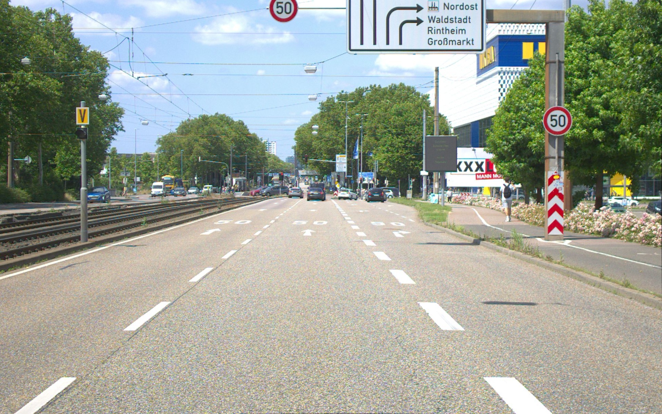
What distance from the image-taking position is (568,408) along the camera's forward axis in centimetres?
839

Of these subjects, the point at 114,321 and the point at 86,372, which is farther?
the point at 114,321

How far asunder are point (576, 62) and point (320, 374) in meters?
30.5

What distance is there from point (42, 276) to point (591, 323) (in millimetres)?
9564

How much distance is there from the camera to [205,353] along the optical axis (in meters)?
11.0

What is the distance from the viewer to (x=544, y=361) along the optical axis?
10735mm

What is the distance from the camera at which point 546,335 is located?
12481 millimetres

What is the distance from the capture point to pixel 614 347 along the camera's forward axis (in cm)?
1180

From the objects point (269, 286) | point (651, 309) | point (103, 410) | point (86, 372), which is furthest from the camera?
point (269, 286)

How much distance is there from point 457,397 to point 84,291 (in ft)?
30.3

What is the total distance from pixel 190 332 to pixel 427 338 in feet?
8.10

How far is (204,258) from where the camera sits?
24.2 metres

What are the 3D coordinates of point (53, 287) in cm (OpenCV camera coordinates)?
(-409, 125, 1755)

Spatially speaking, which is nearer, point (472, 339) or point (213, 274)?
point (472, 339)

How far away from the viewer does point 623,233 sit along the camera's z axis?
32.2m

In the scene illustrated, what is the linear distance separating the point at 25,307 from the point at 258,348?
181 inches

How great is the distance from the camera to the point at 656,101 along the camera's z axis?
27.8 metres

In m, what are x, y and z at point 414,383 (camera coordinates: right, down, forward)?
(0.69, 1.43, 9.40)

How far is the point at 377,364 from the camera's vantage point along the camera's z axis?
10.4 metres

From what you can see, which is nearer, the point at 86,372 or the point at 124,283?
the point at 86,372

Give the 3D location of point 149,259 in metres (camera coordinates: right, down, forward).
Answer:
(-3.62, 1.13, 23.83)

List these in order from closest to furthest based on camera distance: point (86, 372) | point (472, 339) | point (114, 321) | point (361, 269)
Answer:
1. point (86, 372)
2. point (472, 339)
3. point (114, 321)
4. point (361, 269)

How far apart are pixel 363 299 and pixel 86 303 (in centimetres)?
373
